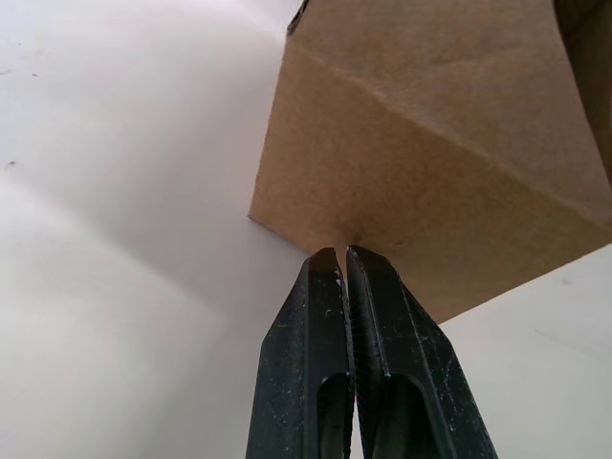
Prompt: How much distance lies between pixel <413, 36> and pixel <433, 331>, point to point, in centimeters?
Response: 5.4 cm

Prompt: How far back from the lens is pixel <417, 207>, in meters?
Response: 0.080 m

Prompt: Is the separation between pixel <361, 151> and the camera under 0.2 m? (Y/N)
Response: Y

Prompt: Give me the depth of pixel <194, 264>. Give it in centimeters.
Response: 11.4 cm

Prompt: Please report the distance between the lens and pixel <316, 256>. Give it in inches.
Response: 3.1 in

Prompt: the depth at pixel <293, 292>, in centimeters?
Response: 7.5 cm

